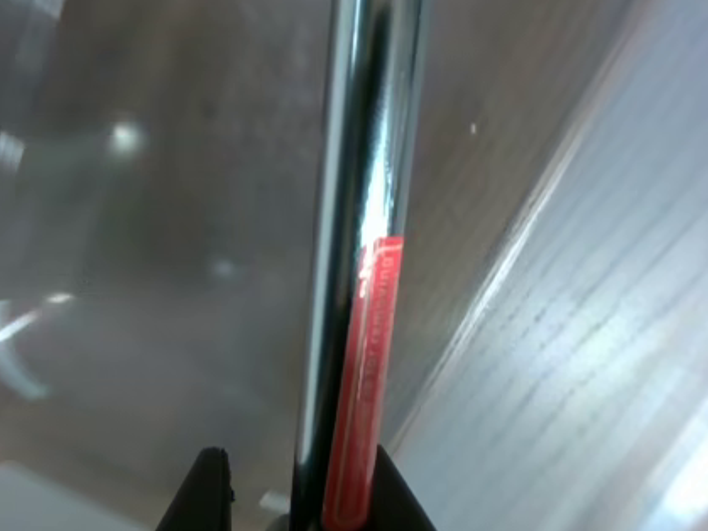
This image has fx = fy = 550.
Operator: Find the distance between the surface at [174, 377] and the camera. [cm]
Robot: 19.4cm.
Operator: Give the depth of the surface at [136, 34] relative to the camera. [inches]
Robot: 6.6in.
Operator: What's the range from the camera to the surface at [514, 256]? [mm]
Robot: 179mm.
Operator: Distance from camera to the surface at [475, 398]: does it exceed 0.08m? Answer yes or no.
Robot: Yes.
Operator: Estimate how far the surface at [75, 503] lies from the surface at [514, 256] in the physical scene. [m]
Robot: 0.191m.
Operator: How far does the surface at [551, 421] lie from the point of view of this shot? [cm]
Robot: 19.1cm.
